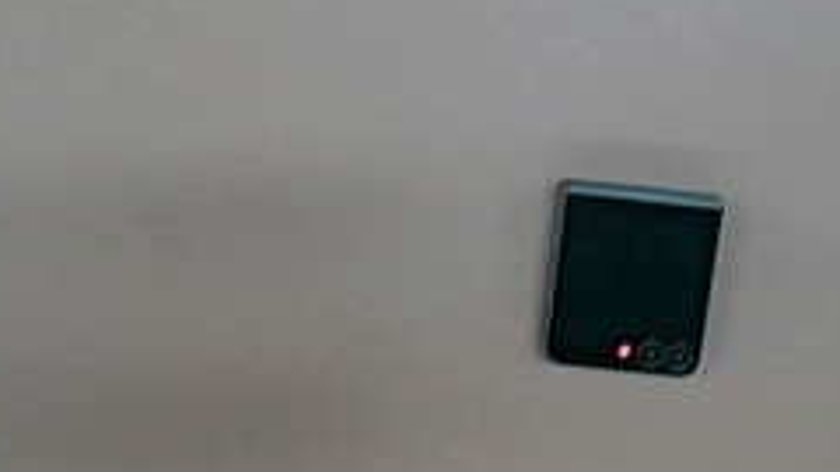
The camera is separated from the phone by 60.7 cm.
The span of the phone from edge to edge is 7.2 cm.
